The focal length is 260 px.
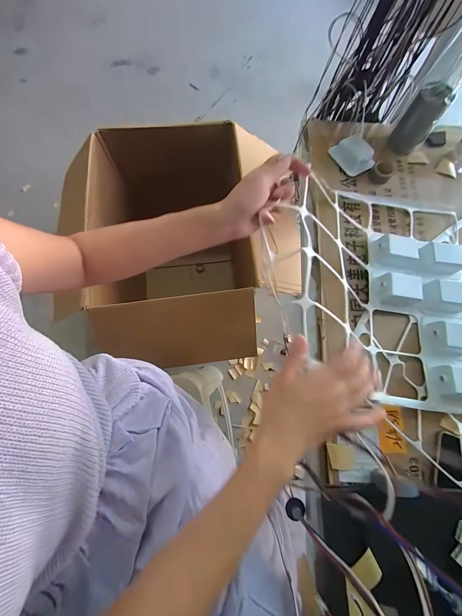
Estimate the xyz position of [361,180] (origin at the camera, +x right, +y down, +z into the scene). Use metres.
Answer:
(0.253, -0.247, 0.503)

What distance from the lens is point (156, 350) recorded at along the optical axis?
600 mm

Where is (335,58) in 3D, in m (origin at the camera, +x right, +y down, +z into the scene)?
(0.184, -0.440, 0.457)

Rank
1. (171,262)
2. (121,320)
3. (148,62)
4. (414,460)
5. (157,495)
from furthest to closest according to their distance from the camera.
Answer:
1. (148,62)
2. (171,262)
3. (121,320)
4. (414,460)
5. (157,495)

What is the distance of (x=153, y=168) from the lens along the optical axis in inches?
32.01

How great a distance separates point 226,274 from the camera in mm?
1149

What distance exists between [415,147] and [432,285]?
297 mm

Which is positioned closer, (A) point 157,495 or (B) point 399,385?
(A) point 157,495

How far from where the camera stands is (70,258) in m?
0.33

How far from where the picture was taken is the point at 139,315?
22.94 inches

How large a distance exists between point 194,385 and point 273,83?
2.08 meters

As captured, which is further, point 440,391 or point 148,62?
point 148,62

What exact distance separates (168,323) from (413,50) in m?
0.67

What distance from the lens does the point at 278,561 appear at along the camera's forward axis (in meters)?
0.37

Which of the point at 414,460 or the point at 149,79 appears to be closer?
the point at 414,460

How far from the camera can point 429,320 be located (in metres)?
0.41

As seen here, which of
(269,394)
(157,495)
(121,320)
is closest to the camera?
(269,394)

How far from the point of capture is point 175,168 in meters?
0.82

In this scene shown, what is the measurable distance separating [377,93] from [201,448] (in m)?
0.73

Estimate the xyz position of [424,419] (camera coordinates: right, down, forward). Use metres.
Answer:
(0.288, 0.166, 0.386)

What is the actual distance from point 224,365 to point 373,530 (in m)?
0.68

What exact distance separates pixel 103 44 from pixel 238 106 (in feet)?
2.55

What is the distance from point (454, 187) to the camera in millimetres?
502
